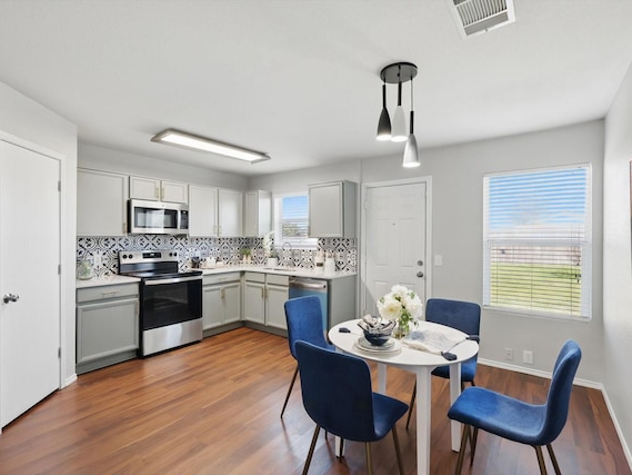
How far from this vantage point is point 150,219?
4.26 m

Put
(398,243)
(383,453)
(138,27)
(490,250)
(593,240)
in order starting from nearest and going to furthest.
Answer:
(138,27), (383,453), (593,240), (490,250), (398,243)

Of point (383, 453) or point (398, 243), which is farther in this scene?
point (398, 243)

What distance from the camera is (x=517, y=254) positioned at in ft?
11.4

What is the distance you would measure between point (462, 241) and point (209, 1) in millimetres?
3218

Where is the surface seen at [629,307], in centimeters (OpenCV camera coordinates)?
(194, 43, 213)

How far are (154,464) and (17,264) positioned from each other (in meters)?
1.74

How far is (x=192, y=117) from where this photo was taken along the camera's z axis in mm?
3019

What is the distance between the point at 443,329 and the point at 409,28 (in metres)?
1.87

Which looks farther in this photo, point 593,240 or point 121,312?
point 121,312

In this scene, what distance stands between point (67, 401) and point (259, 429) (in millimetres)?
1677

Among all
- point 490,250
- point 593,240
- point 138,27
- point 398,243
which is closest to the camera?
point 138,27

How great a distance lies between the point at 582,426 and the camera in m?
2.47

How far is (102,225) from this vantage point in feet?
12.7

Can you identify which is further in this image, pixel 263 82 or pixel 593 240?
pixel 593 240

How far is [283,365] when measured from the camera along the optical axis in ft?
11.9

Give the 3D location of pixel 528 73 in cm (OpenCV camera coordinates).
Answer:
(136, -105, 221)

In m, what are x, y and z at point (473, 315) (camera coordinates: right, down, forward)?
(1.22, 0.60, 2.66)

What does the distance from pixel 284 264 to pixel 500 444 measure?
3.71 meters

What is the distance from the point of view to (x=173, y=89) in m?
2.47

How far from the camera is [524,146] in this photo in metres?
3.40

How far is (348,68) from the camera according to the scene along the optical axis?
2.14 m

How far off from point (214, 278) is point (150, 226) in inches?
41.2
